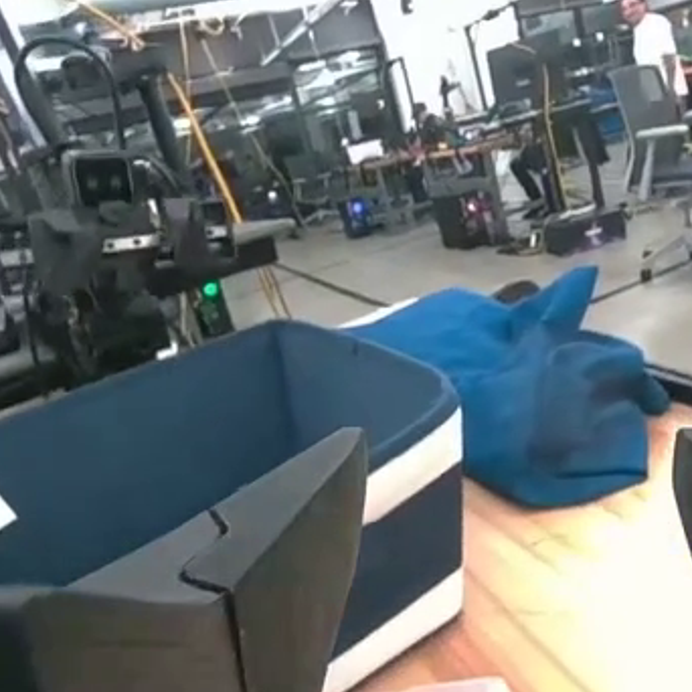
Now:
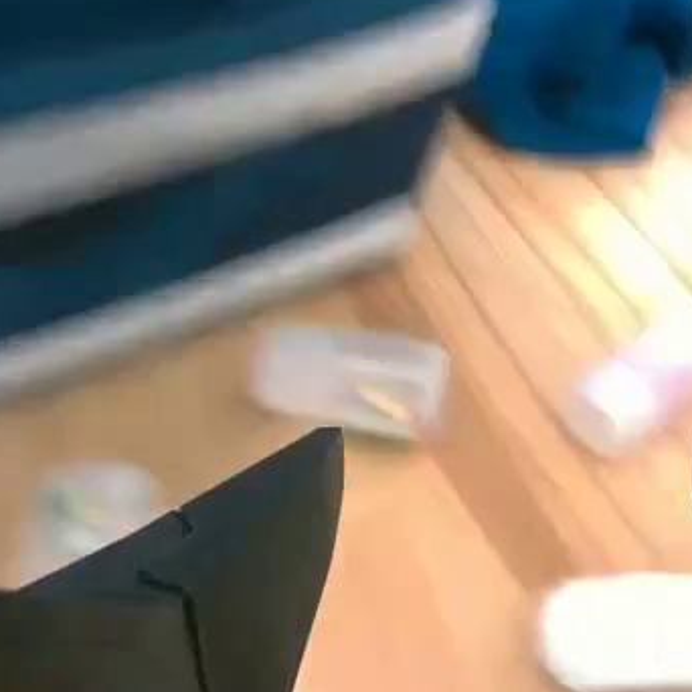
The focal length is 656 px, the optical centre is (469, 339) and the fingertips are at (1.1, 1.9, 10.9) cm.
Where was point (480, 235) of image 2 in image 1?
[520, 577]
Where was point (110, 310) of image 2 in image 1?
out of view
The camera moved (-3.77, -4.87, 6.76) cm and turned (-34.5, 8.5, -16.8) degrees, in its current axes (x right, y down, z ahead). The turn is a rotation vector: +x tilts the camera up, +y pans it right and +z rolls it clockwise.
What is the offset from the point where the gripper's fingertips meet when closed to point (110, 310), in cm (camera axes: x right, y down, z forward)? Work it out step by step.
Match in image 1: out of view, so can't triangulate
Depth ≈ 21.9 cm
Right of the camera = (x - centre x) · depth / focal length = (110 - 469) · 21.9 / 656 = -12.0 cm
Down from the camera = (y - centre y) · depth / focal length = (310 - 339) · 21.9 / 656 = -1.0 cm
From the fingertips = (right, down, depth) - fingertips = (-12.0, -1.0, 21.9) - (1.1, 1.9, 10.9) = (-13.1, -2.9, 11.0) cm
Would closing now pinch that exact spot? no
